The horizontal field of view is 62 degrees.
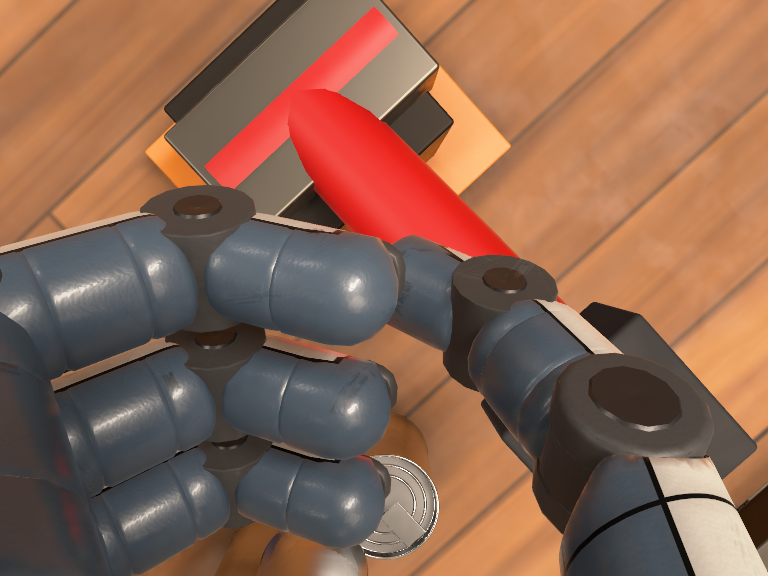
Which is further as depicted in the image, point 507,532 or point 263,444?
point 507,532

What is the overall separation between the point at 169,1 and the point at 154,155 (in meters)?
0.107

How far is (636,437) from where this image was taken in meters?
0.084

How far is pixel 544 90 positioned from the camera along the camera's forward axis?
17.00 inches

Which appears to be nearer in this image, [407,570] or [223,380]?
[223,380]

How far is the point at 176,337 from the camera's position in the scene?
0.335 feet

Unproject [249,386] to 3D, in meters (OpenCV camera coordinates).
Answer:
(-0.021, 0.015, 0.097)

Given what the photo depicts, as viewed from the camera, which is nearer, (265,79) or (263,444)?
(263,444)

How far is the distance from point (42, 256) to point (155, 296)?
0.014 metres

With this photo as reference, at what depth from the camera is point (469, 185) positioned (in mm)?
418

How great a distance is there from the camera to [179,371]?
0.096 m

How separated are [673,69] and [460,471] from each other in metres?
0.313

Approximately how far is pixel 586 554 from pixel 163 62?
1.426 ft

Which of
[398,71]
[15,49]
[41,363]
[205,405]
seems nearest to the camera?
[41,363]

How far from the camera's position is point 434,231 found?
24.8 centimetres

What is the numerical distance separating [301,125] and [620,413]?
21.4cm

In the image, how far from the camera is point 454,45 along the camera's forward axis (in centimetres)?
42.9

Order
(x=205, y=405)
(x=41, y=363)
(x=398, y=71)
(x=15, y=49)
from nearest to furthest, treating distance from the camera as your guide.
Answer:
1. (x=41, y=363)
2. (x=205, y=405)
3. (x=398, y=71)
4. (x=15, y=49)

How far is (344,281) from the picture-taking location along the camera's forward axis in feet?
0.266

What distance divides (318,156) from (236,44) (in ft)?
0.267

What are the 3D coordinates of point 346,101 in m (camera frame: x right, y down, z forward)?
(-0.016, -0.080, 0.273)

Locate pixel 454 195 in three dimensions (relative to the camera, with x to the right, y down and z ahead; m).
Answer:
(0.029, -0.038, 0.262)

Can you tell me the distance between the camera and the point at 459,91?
1.352ft
